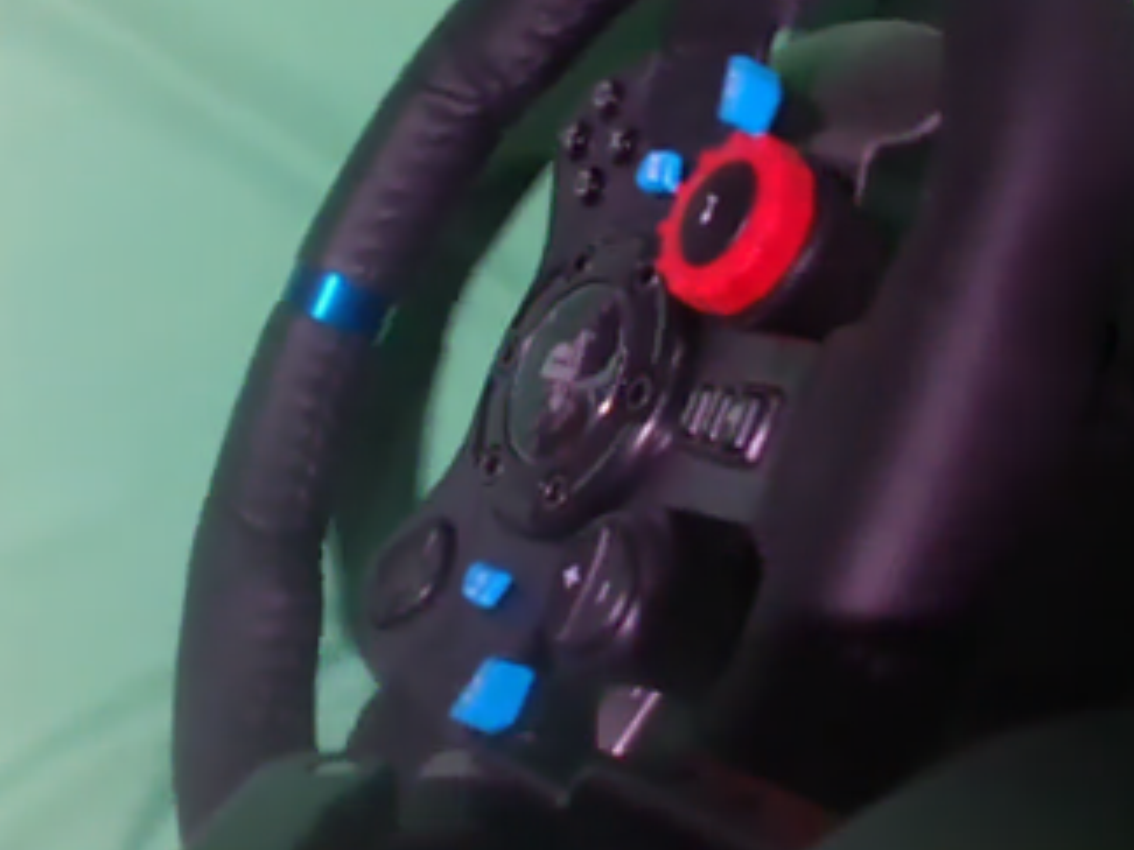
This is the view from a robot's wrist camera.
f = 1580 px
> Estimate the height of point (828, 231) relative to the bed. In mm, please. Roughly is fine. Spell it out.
one hundred ninety-two millimetres
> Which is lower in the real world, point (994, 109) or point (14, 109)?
point (14, 109)
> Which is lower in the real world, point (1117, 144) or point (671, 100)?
point (671, 100)
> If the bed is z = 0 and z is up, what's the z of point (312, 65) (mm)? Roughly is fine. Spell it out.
zero millimetres
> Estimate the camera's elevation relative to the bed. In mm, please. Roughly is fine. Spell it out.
four hundred eighty-eight millimetres
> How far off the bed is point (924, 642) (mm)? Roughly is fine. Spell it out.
two hundred fifty-nine millimetres
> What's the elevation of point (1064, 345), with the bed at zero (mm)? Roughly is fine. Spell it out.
two hundred fifty-five millimetres
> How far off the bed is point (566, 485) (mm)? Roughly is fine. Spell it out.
one hundred seventy-two millimetres
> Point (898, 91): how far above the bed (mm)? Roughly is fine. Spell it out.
one hundred forty-five millimetres
